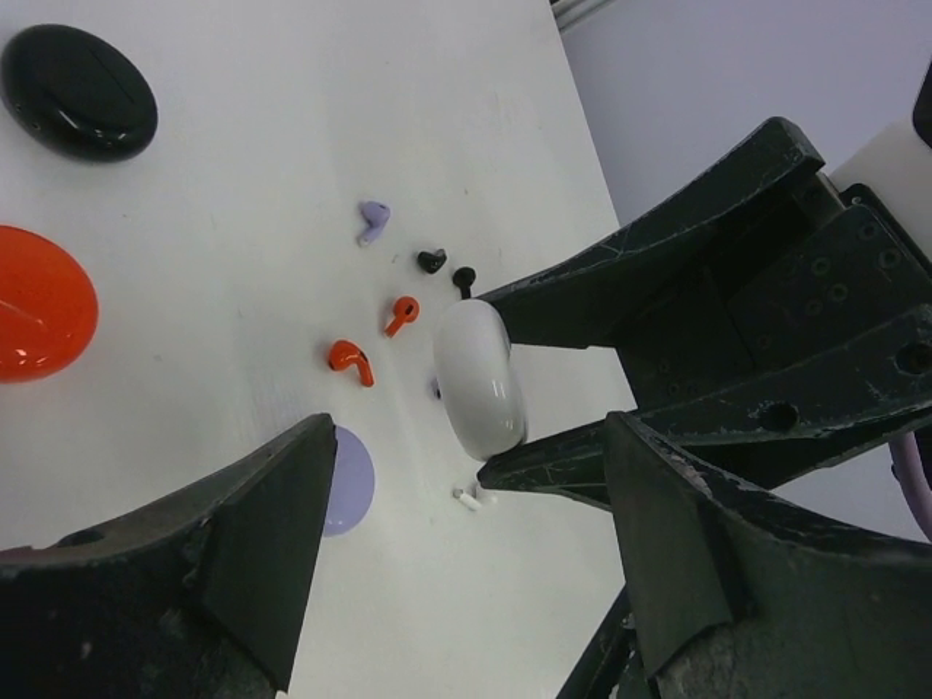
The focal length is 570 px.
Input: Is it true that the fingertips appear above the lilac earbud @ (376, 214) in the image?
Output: No.
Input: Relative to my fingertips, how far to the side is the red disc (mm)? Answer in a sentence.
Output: It's 130mm to the left.
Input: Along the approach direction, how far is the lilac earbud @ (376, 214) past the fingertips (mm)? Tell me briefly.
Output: Around 197mm to go.
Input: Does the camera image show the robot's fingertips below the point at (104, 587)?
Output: No.
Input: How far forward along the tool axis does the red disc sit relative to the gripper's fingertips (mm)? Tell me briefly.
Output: Something like 45mm.
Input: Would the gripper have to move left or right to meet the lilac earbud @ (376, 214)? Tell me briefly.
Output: Looks like left.
